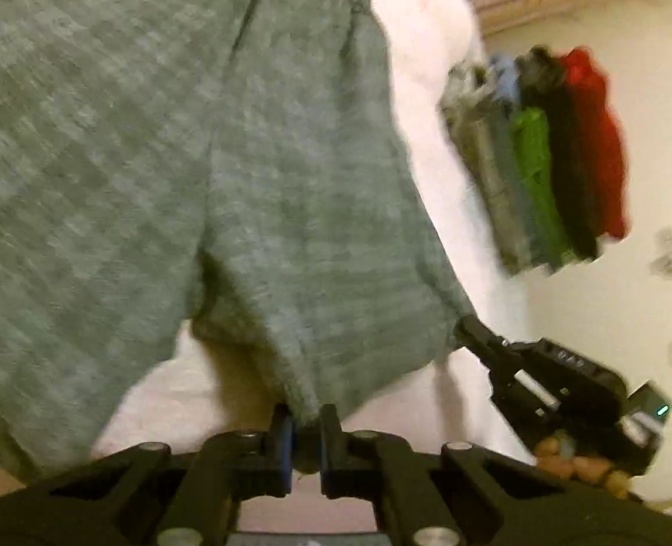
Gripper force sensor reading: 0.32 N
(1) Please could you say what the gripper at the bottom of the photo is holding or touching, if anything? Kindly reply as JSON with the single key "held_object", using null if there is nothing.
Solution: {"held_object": "green-grey checked garment"}
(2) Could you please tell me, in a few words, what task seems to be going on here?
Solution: Folding or arranging clothes
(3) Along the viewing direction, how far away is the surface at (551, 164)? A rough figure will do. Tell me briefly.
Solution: About 560 mm from the camera.
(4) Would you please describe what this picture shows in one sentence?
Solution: Two black grippers, one with a person's fingers visible beside it, hold the edge of a green-grey checked garment on a pale surface, with a row of folded clothes in various colours nearby.
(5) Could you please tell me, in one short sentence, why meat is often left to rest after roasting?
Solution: Resting helps the meat keep its juices when it is carved.
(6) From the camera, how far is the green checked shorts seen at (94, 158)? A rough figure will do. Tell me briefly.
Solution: The green checked shorts seen at (94, 158) sits about 130 mm away.
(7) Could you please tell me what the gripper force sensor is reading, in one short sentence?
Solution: The gripper force sensor reads 0.32 N.
